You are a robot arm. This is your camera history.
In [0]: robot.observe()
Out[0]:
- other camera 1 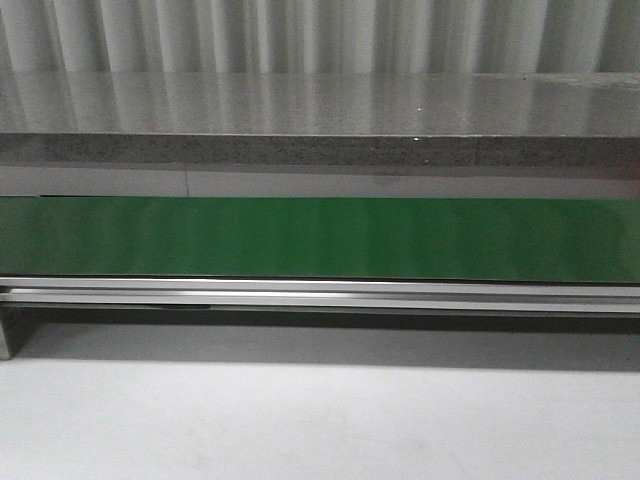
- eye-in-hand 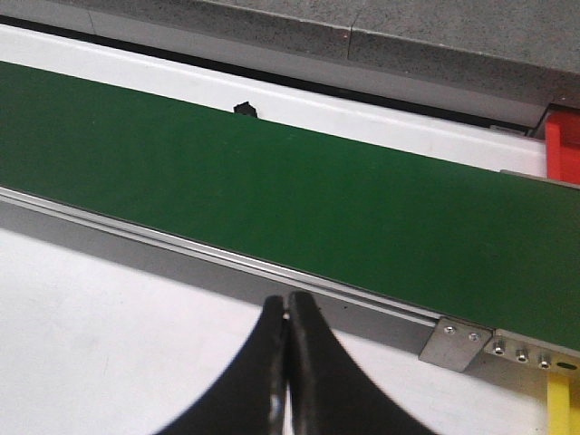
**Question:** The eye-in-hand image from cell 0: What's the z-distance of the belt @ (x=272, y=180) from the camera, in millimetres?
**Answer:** 370 mm

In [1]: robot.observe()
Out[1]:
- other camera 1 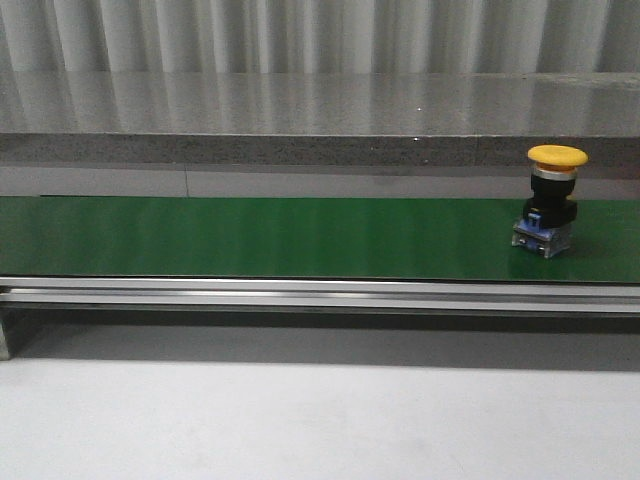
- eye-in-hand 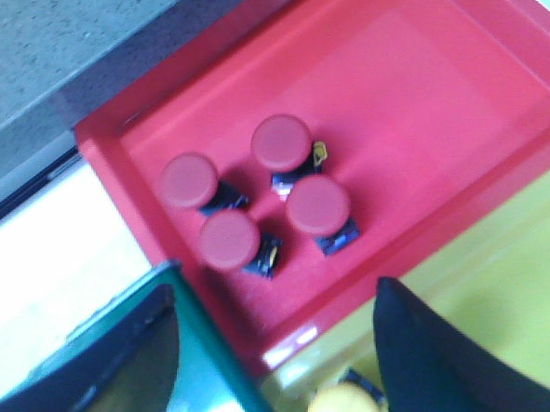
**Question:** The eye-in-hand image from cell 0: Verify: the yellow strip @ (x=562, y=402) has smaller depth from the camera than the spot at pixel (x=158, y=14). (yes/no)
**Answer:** yes

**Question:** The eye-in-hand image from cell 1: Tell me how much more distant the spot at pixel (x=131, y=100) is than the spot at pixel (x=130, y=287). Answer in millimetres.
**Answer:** 76 mm

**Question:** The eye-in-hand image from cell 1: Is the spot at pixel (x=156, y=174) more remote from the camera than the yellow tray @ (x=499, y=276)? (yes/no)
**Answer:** yes

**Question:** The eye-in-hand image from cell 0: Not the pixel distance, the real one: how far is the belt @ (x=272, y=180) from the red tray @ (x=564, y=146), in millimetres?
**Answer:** 348 mm

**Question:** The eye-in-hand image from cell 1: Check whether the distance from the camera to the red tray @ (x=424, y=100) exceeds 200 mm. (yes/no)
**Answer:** yes

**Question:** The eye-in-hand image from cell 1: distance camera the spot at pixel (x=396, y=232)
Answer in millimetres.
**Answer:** 324 mm

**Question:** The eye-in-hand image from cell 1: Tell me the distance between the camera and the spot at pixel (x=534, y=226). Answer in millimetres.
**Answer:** 303 mm

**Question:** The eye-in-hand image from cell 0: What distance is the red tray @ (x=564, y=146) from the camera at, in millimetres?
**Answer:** 500 mm

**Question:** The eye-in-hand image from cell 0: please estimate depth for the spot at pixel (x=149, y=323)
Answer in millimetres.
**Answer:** 363 mm

